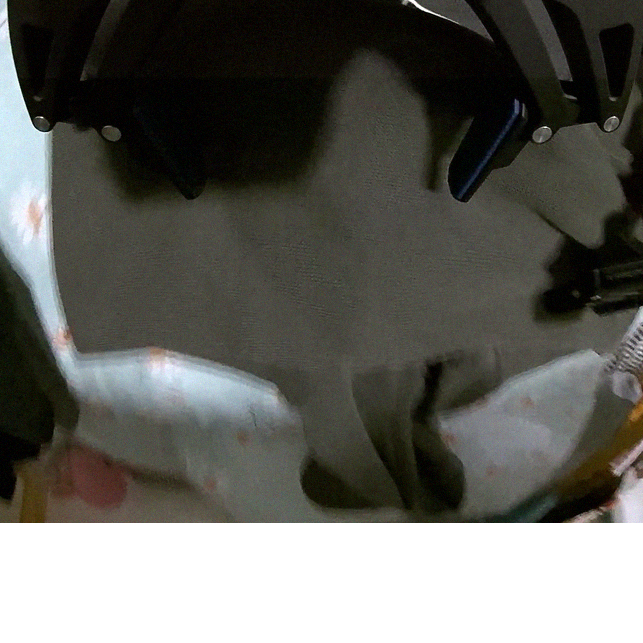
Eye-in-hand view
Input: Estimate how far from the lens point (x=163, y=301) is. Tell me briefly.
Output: Depth: 174 mm.
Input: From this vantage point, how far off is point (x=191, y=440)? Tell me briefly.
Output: Somewhere near 351 mm.
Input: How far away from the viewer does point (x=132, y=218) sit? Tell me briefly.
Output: The camera is 145 mm from point (x=132, y=218).
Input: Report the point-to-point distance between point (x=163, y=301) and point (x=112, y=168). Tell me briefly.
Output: 94 mm
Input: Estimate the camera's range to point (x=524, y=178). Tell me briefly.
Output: Maybe 147 mm.
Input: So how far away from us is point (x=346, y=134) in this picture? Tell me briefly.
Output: Maybe 139 mm.
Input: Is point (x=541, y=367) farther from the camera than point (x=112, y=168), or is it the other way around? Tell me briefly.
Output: My answer is point (x=541, y=367).
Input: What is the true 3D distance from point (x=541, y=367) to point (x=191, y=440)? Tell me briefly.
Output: Best guess: 510 mm.
